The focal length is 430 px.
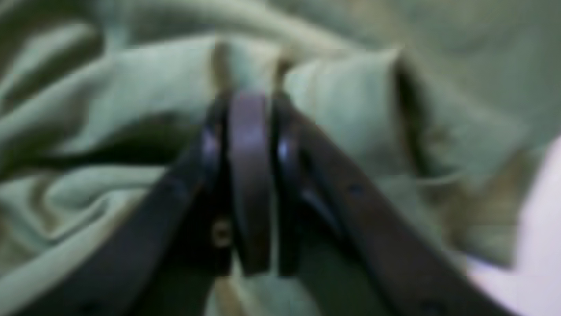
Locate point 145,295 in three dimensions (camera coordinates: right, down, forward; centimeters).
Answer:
(-1.9, 1.9, 6.0)

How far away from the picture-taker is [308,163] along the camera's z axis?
9.1cm

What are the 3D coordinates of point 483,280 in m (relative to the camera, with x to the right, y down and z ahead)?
(0.078, 0.047, 0.169)

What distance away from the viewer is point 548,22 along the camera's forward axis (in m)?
0.192

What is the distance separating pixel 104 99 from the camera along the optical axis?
142 mm

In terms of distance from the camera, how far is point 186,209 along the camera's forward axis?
76 millimetres

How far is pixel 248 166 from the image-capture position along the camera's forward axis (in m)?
0.089

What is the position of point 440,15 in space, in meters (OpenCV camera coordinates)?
(0.066, -0.059, 0.180)

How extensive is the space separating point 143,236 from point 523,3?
0.633ft

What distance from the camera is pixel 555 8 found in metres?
0.193

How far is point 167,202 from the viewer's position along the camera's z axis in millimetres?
77

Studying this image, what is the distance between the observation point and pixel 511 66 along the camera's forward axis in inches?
7.28

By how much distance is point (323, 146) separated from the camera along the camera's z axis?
0.092 meters

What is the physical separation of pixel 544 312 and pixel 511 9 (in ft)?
0.413

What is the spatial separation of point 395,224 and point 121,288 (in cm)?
4.4

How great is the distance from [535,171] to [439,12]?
7.6 centimetres

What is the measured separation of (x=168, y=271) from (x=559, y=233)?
6.80 inches
